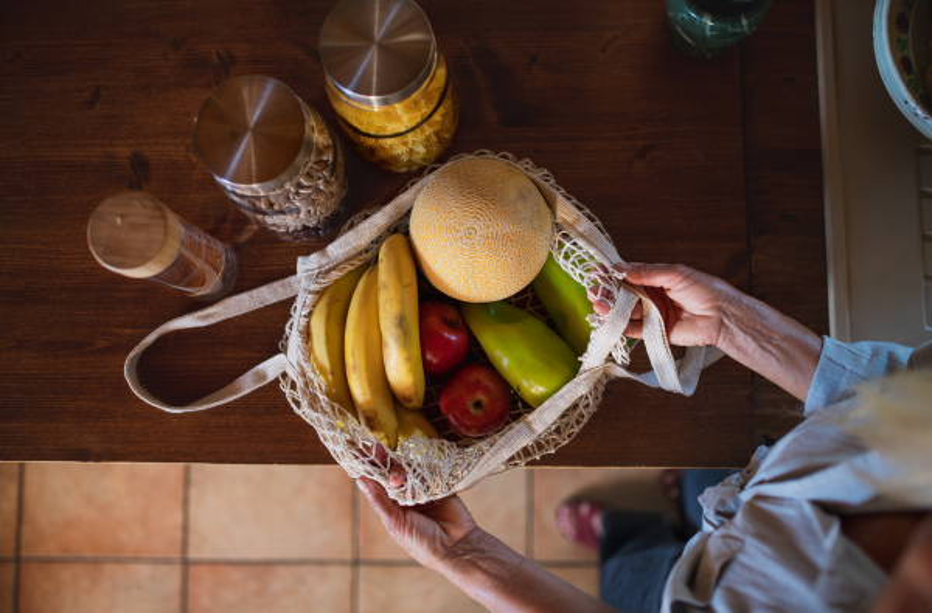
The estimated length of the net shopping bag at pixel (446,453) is 60 cm.
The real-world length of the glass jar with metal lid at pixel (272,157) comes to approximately 17 cm.
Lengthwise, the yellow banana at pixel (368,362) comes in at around 17 cm.
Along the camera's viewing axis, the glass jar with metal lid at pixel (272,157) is 70 cm out.
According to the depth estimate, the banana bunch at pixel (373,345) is 79 cm from the camera.
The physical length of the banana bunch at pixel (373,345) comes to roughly 20 cm.
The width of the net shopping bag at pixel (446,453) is 33 cm.
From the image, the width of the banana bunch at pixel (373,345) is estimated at 11 cm.
